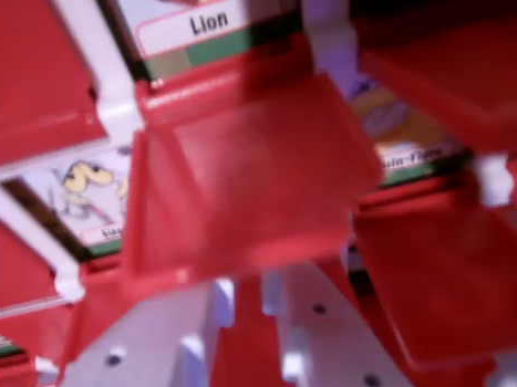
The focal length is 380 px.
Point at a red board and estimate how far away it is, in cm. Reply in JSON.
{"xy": [463, 290], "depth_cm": 6.7}
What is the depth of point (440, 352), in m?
0.061
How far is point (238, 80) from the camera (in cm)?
5.4
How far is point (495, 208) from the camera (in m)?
0.077
